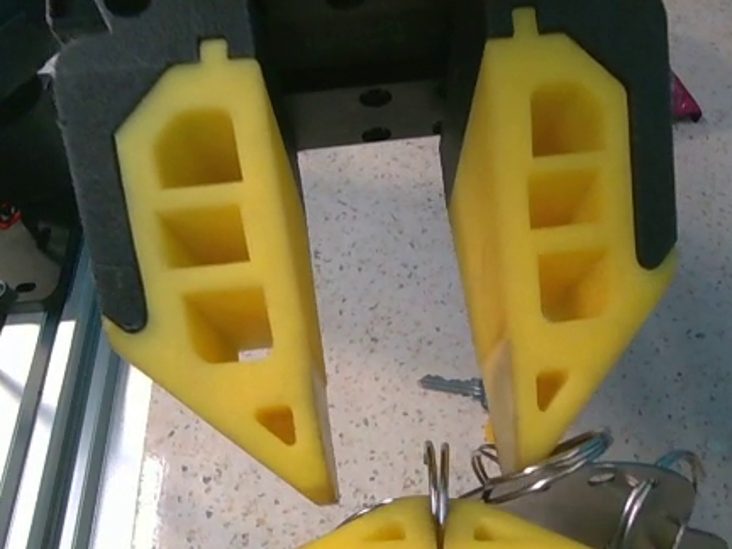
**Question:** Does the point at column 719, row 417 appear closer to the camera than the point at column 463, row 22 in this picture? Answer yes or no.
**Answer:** no

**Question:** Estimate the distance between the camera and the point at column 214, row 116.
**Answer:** 9.1 centimeters

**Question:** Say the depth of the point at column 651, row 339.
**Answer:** 35.0 centimeters

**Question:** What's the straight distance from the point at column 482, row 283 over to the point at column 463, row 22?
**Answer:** 4.2 centimeters

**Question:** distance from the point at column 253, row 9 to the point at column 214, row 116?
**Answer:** 1.9 centimeters

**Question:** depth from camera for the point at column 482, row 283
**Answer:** 10.6 centimeters

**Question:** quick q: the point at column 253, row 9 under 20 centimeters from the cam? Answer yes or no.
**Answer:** yes

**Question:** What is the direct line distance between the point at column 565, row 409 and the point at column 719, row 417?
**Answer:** 27.9 centimeters

